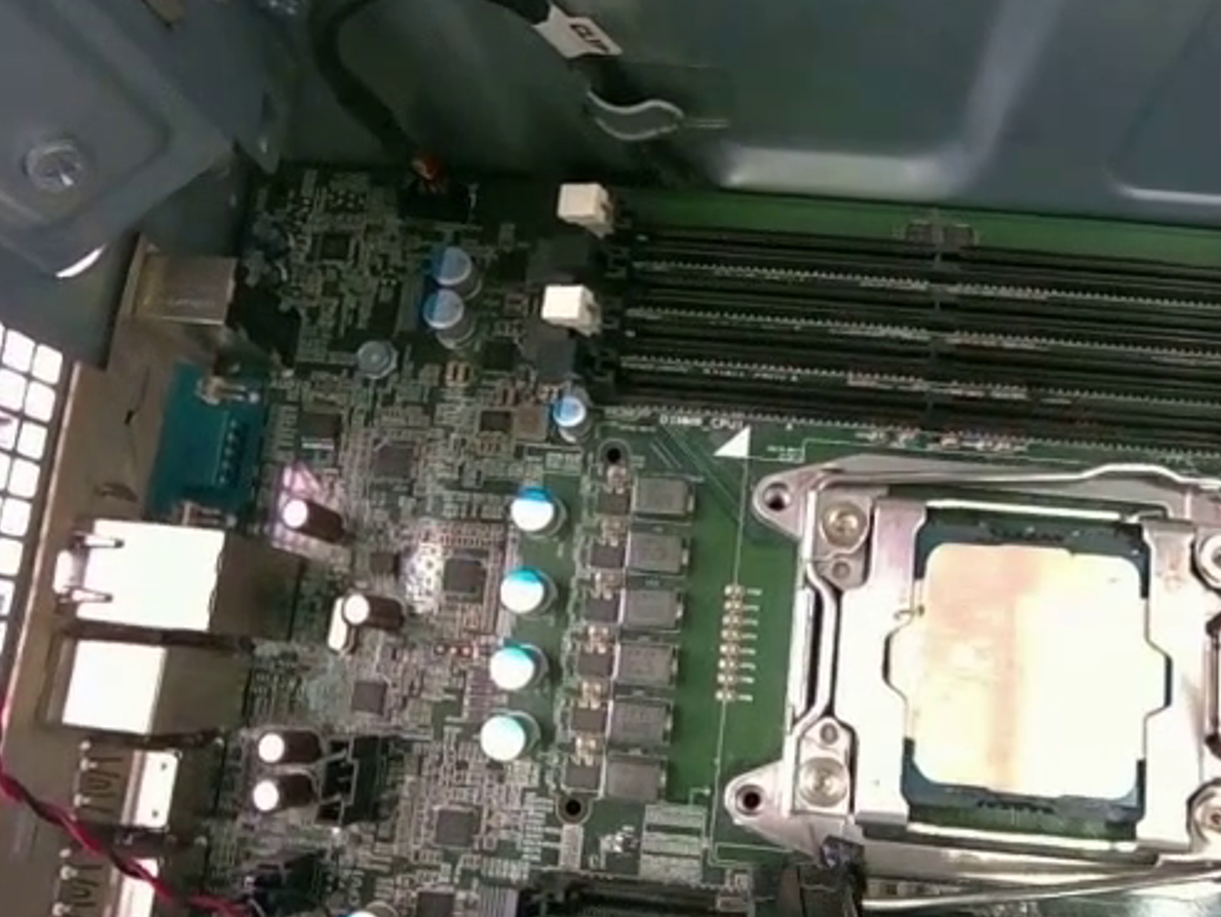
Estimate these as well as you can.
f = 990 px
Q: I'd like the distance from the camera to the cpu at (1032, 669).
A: Around 6.9 inches.
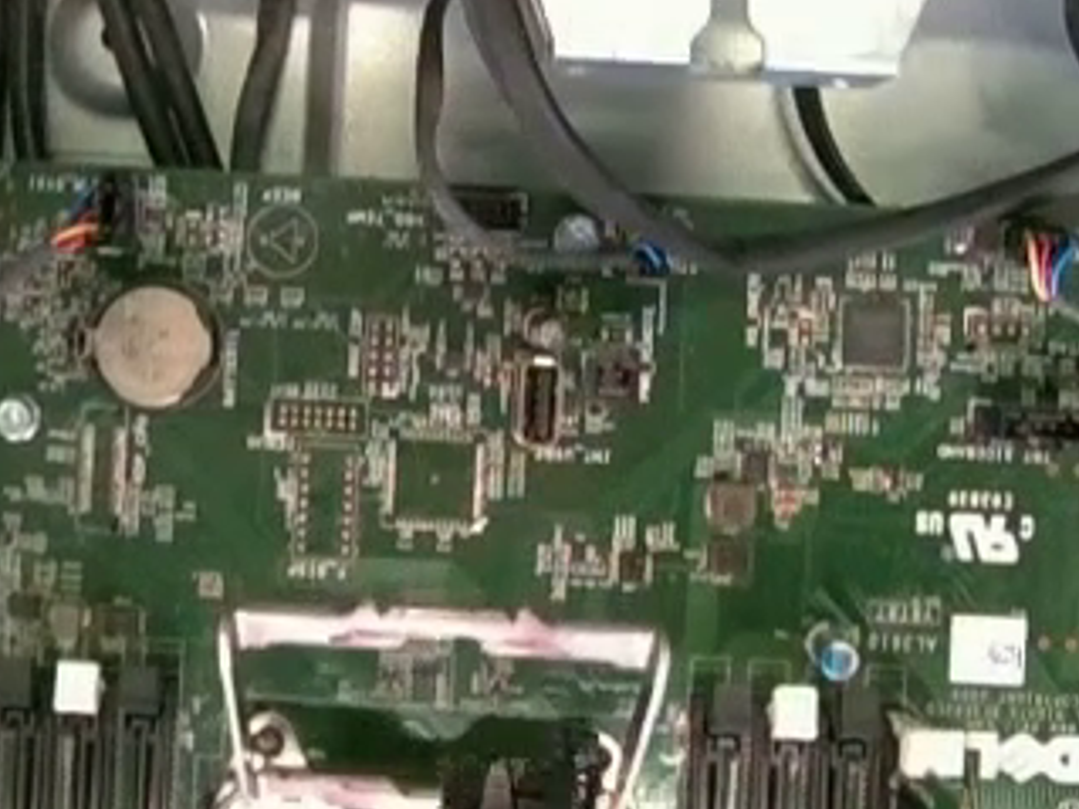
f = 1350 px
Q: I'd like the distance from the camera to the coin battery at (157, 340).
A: Around 8.8 inches.
